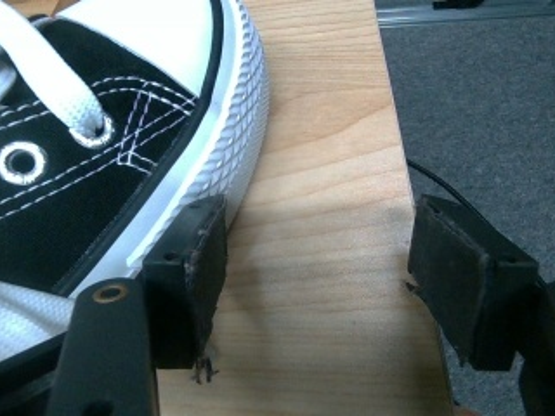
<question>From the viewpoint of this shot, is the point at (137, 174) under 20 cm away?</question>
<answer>yes</answer>
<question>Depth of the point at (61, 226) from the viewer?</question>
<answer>9.6 cm</answer>
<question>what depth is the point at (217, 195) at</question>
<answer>11.4 cm</answer>
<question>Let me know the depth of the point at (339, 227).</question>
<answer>12.5 cm</answer>
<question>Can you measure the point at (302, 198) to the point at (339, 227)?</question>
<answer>1.7 cm</answer>
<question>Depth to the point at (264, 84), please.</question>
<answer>13.6 cm</answer>
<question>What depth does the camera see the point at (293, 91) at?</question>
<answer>15.8 cm</answer>
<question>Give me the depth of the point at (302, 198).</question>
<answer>13.2 cm</answer>
